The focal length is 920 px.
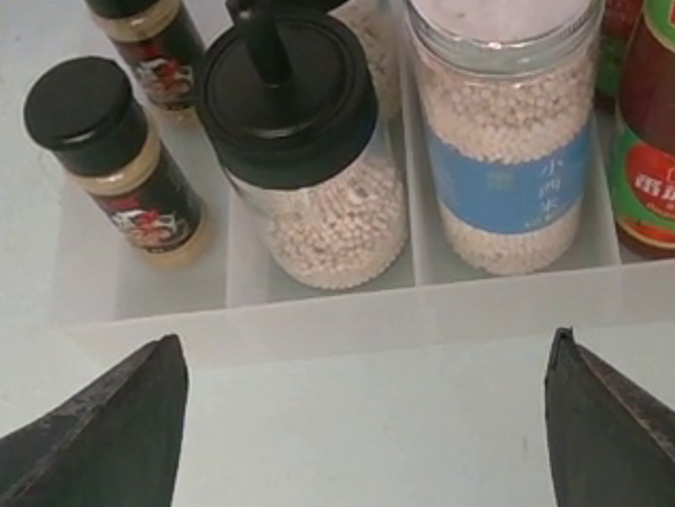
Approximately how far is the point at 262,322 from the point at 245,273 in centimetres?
5.8

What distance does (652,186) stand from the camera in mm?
324

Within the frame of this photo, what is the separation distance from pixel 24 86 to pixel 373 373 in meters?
0.254

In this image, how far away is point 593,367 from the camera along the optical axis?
0.127 metres

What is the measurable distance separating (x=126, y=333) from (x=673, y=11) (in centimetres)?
23.3

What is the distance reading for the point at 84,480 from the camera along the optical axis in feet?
0.319

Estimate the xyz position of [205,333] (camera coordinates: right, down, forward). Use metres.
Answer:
(-0.052, 0.031, 0.364)

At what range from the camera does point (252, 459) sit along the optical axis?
37.5 cm

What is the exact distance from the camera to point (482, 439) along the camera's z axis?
1.182 ft

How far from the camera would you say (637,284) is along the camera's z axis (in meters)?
0.332

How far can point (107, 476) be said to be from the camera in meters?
0.105

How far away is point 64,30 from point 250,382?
23.8 centimetres

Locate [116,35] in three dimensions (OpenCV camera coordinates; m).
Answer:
(-0.094, -0.092, 0.393)

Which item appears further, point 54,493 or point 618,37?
point 618,37

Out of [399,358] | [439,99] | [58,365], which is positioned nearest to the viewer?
[439,99]

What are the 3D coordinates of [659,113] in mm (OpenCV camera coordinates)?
(104, -45, 293)

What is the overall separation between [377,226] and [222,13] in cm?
18.4

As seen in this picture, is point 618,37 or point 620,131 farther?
point 618,37

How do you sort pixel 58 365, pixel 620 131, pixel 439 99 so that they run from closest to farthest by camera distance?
pixel 439 99 → pixel 620 131 → pixel 58 365

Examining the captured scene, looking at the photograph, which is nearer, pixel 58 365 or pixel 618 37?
pixel 618 37

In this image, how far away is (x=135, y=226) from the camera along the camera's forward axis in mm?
384

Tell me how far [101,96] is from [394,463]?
178mm

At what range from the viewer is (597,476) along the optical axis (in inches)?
4.55
